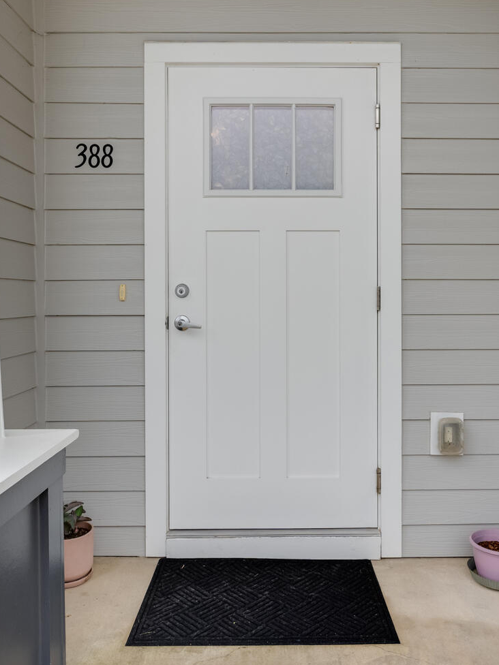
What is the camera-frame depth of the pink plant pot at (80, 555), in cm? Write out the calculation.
Edge pixels: (79, 523), (76, 586)
Physical span parallel to the image plane ≈ 22.1 cm
Span in pixels = √((79 - 76)² + (586 - 523)²) = 63 px
Focal length ≈ 620 px
Distance = focal length · physical span / span in pixels = 620 · 22.1 / 63 = 217.5 cm
